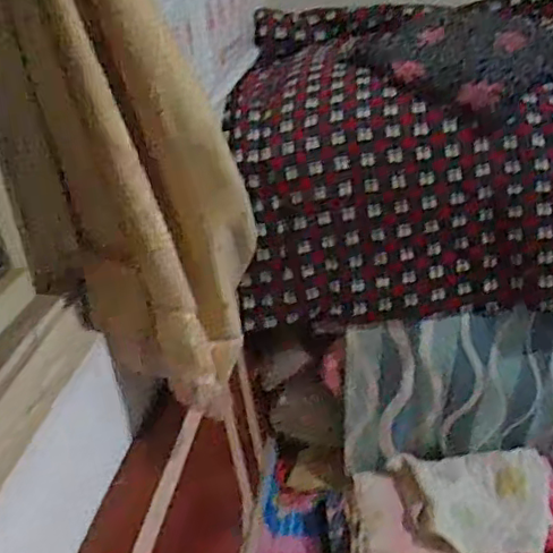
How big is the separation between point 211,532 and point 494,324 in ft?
2.01

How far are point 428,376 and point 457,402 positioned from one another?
79 millimetres

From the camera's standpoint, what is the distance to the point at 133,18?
0.61 metres

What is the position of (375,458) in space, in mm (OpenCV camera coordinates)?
(196, 360, 1295)

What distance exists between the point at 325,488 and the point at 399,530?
192mm

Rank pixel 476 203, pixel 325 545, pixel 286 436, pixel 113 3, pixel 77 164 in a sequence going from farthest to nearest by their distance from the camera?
pixel 286 436 → pixel 325 545 → pixel 476 203 → pixel 77 164 → pixel 113 3

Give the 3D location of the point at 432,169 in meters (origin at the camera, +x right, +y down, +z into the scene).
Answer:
(0.263, -0.180, 1.118)

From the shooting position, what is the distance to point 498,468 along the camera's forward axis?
48.28 inches

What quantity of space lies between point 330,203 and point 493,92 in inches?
13.02

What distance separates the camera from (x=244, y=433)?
125.4 centimetres

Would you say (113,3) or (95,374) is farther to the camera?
(95,374)

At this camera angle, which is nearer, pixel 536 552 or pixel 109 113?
pixel 109 113

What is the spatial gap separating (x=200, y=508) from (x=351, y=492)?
33.4 centimetres

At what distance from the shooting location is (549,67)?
110.6cm

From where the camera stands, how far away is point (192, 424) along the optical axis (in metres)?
0.95

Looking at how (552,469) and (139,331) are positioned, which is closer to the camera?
(139,331)

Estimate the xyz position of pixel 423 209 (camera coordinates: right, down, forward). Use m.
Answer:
(0.254, -0.116, 1.144)

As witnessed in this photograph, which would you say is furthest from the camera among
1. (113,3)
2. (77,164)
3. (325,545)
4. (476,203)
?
(325,545)

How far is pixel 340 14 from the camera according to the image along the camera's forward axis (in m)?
1.49

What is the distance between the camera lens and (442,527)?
1.16 metres

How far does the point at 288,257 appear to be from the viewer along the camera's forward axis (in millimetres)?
1224

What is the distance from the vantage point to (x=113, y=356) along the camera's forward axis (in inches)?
29.96

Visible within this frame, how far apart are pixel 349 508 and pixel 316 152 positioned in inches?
26.70
